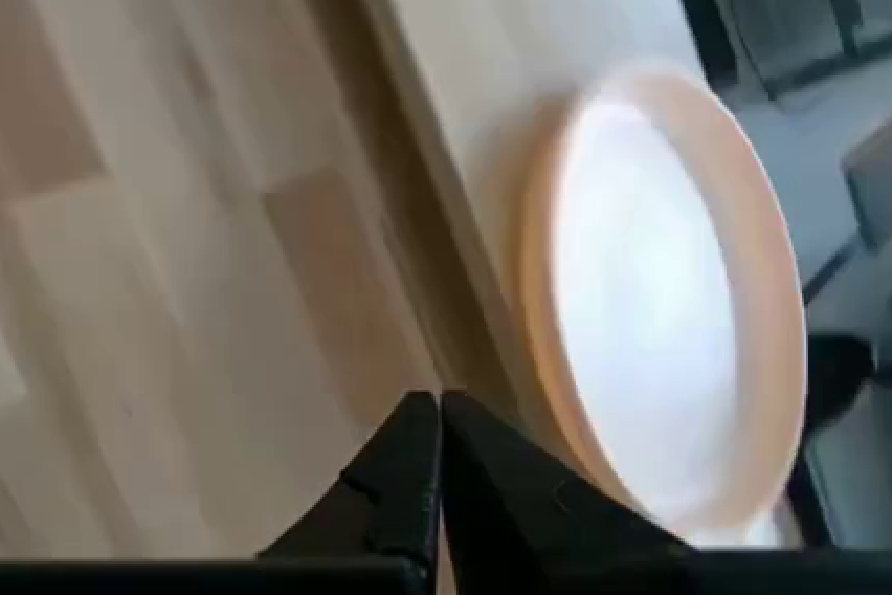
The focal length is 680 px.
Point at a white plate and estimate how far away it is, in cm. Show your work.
Position in the image: (662, 304)
Opposite edges: (607, 82), (719, 529)
Size in pixels = sqrt((719 - 607)^2 + (529 - 82)^2) = 461 px
Actual size: about 20.0 cm
Depth = focal length * actual size / size in pixels = 680 * 20.0 / 461 = 29.5 cm
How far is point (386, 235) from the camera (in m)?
0.26
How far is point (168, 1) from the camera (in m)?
0.22
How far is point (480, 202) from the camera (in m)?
0.23
